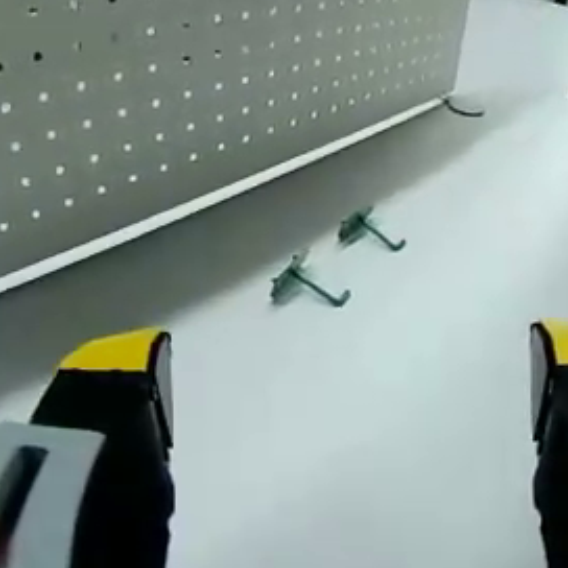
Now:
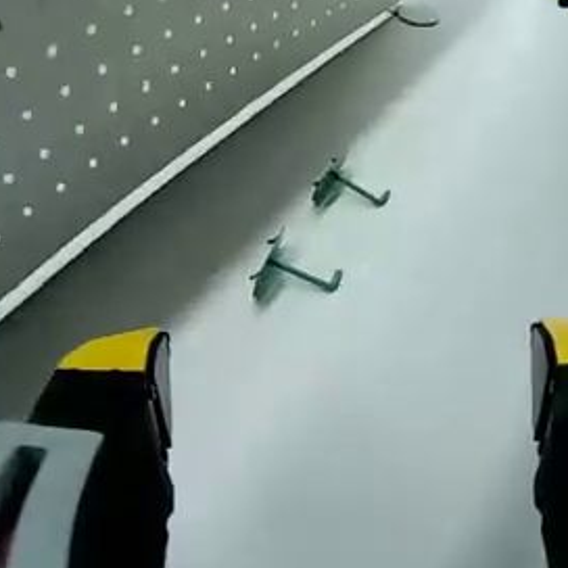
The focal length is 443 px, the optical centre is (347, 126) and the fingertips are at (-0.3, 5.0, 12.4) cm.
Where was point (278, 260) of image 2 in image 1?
[299, 273]
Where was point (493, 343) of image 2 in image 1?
[492, 377]
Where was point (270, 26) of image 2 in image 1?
[310, 97]
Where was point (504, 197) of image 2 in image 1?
[508, 260]
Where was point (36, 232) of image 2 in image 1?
[71, 221]
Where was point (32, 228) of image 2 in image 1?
[69, 216]
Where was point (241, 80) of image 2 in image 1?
[276, 140]
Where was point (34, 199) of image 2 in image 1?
[76, 193]
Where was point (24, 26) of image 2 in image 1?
[98, 52]
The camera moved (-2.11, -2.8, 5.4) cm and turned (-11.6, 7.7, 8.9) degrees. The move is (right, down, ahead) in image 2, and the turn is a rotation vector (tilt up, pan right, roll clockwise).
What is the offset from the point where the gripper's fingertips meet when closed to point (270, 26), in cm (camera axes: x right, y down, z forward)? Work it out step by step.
In image 1: (310, 97)
Lens distortion: too large to triangulate
Estimated depth: about 34.3 cm
Right of the camera: about -6.2 cm
Down from the camera: about -8.0 cm
From the fingertips = (right, down, depth) - fingertips = (-6.2, -8.0, 34.3) - (-0.3, 5.0, 12.4) = (-5.9, -13.0, 21.9) cm
Between the fingers? no
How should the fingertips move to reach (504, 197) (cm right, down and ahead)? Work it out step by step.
In image 1: (508, 260)
Lens distortion: too large to triangulate
Estimated depth: about 29.3 cm
Right of the camera: about 10.9 cm
Down from the camera: about 4.9 cm
From the fingertips = (right, down, depth) - fingertips = (10.9, 4.9, 29.3) - (-0.3, 5.0, 12.4) = (11.2, -0.1, 16.9) cm
Between the fingers? no
